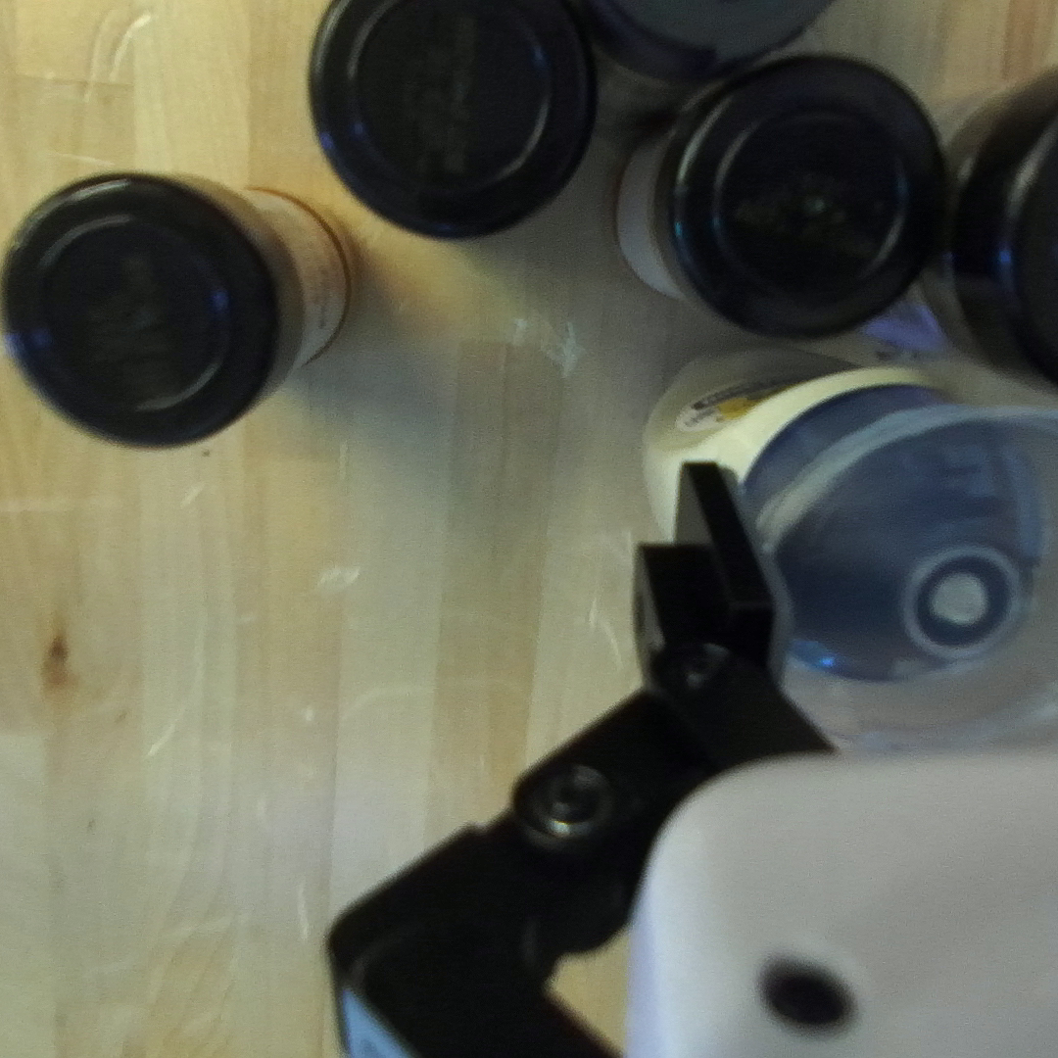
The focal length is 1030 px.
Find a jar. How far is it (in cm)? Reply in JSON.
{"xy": [779, 207], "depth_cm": 16.3}
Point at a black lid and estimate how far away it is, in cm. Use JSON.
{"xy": [453, 78], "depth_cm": 15.6}
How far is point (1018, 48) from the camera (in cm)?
25.8
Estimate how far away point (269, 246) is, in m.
0.171
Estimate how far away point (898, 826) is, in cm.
8.5
